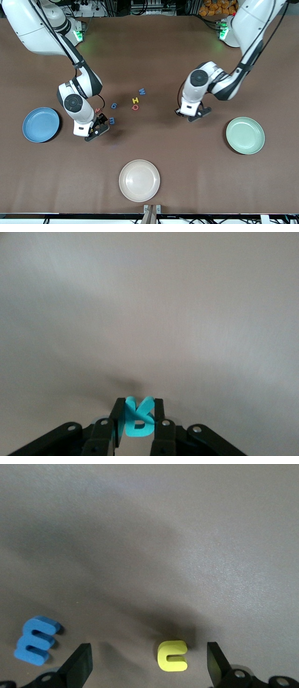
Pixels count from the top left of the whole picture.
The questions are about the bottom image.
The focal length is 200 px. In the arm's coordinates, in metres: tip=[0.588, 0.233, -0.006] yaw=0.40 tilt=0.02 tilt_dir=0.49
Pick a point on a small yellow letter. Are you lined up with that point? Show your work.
Small yellow letter: pixel (163, 656)
Where the gripper would land: (149, 645)
Gap right in the picture ≈ 0.010 m
Gap up in the picture ≈ -0.007 m
Picture right, in the arm's axes = (cos(yaw), sin(yaw)) = (cos(0.40), sin(0.40)) = (0.921, 0.389)
Picture up, in the arm's axes = (-sin(yaw), cos(yaw)) = (-0.389, 0.921)
Move = gap right × picture right + gap up × picture up = 0.010 × (0.921, 0.389) + (-0.007) × (-0.389, 0.921) = (0.012, -0.003) m
Goal = tip + move = (0.588, 0.233) + (0.012, -0.003) = (0.600, 0.230) m
Distance to move = √(0.012² + (-0.003)²) = 0.012 m
Lined up (within 0.02 m)? 0.012 < 0.02, so yes
